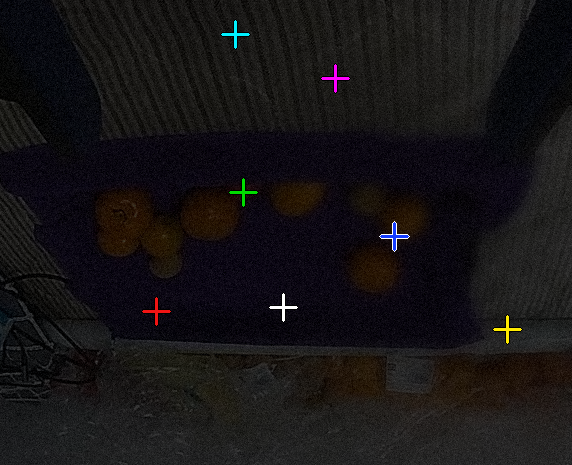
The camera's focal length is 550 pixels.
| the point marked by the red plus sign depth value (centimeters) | 51.9 |
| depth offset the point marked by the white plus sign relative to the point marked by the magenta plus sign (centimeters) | 17.5 |
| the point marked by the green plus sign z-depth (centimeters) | 37.9 |
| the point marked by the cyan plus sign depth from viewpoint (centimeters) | 31.6 |
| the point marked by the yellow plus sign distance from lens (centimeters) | 49.5 |
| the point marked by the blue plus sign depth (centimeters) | 38.9 |
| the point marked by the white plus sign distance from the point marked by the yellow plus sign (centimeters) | 22.0 |
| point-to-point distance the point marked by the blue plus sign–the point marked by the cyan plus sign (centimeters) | 18.0 |
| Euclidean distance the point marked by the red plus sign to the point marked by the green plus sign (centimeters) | 20.0 |
